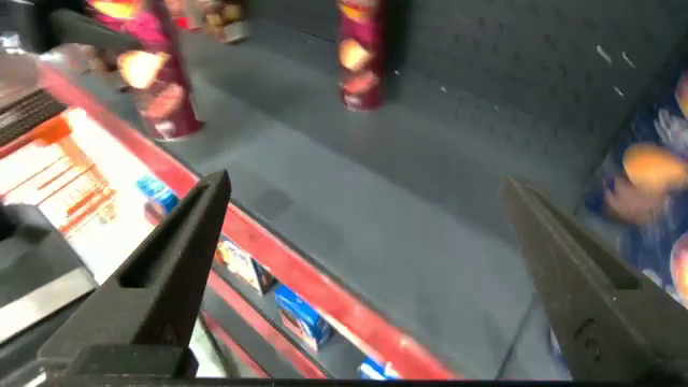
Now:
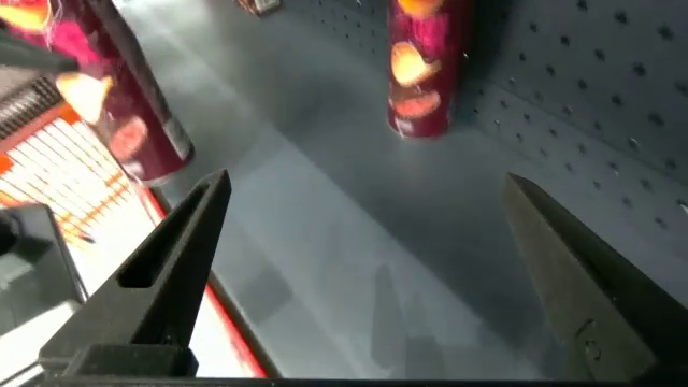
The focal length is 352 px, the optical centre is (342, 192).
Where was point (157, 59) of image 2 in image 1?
hidden
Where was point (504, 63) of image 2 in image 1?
[413, 54]
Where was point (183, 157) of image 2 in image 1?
[199, 122]
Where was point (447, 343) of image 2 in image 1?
[400, 214]
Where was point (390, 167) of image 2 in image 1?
[348, 127]
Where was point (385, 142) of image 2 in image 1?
[342, 114]
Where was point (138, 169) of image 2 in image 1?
[169, 126]
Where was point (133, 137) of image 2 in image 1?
[171, 99]
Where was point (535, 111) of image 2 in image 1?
[435, 82]
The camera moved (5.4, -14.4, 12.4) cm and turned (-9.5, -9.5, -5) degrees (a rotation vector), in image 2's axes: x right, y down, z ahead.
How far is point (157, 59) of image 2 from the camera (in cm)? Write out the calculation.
Same point in image 1: hidden, so can't triangulate
Depth ~ 48.9 cm
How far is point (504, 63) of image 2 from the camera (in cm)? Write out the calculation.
Same point in image 1: (413, 54)
Lens distortion: small
Corrected for the turn = (413, 54) rotated by (9.5, 9.5, 5) degrees = (502, -18)
Disparity in y = -18 - 63 = -81 px
Pixels from centre = -18 - 192 = -210 px
Depth = (focal length * move down - pixels from centre * move ahead) / disparity = (352 * (-14.4) - (-210) * 12.4) / (-81) = (-5068.8 - (-2604)) / (-81) = -2464.8 / (-81) = 30.4 cm
